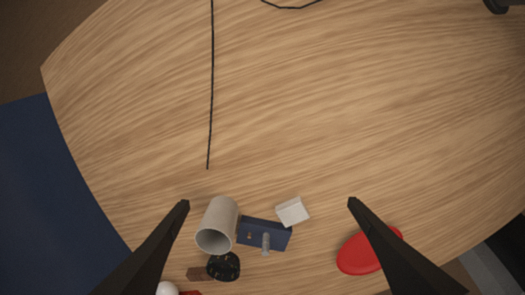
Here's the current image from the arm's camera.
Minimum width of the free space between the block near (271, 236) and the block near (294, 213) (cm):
0.5
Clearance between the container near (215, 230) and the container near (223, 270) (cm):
7.1
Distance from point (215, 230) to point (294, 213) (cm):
12.7
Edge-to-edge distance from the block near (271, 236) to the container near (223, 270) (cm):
4.2
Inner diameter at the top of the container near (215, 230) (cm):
5.0
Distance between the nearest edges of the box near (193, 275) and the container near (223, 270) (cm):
0.6
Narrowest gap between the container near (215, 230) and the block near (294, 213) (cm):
5.8
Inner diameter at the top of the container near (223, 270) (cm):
6.3
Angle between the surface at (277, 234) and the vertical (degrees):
89
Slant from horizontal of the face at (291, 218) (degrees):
0
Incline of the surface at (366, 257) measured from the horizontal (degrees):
0
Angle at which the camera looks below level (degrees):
69
